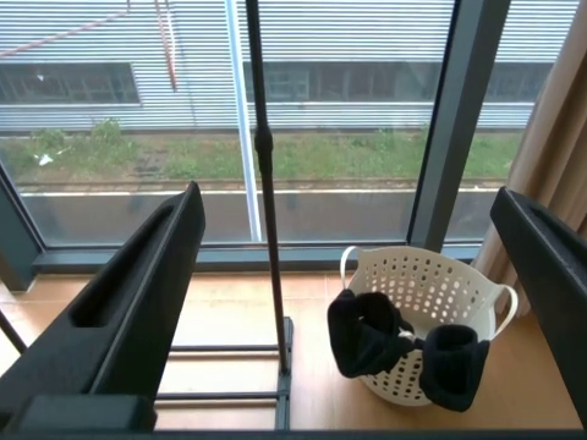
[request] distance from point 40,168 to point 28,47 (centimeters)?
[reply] Roughly 39.1 cm.
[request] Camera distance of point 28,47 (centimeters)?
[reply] The depth is 100.4 cm.
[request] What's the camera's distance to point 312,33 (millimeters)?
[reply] 1043 mm, roughly.
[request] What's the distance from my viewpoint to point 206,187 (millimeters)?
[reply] Point 206,187 sits about 1344 mm away.
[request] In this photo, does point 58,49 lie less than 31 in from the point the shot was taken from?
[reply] no
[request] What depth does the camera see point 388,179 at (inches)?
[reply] Looks like 54.3 in.
